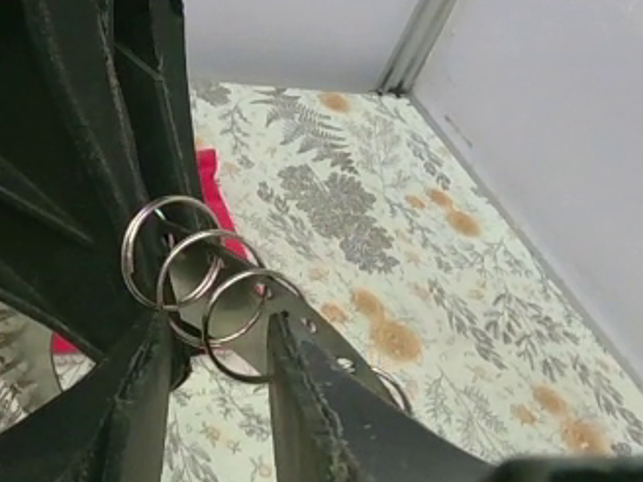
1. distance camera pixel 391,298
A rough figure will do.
27 in from the camera.
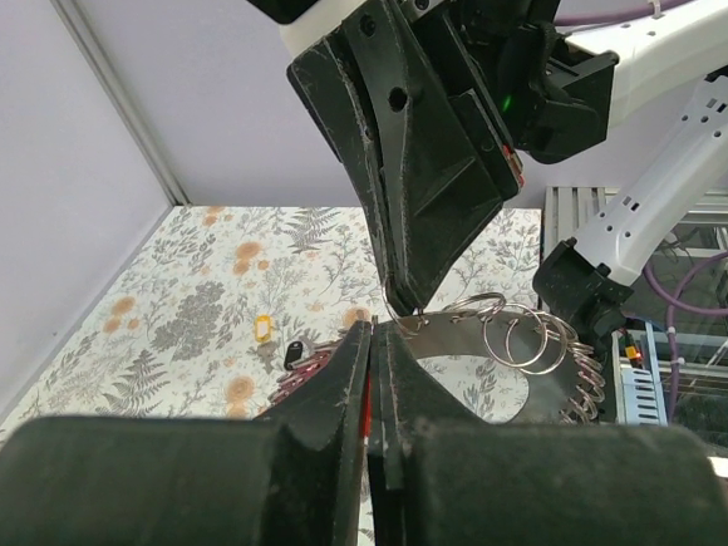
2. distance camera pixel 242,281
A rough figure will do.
31 in from the camera.
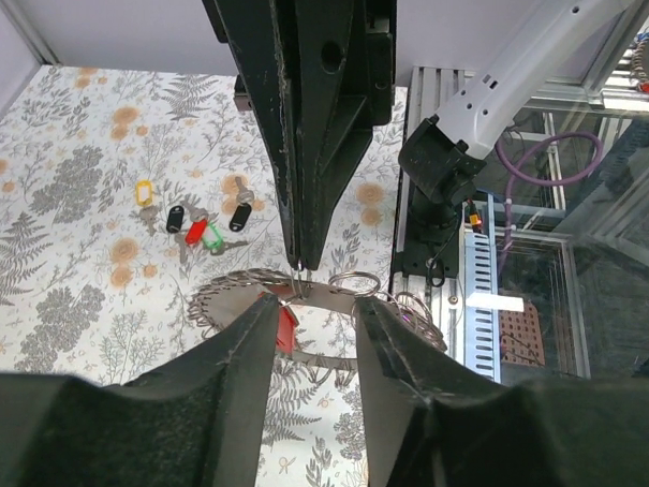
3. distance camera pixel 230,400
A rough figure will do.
3 in from the camera.
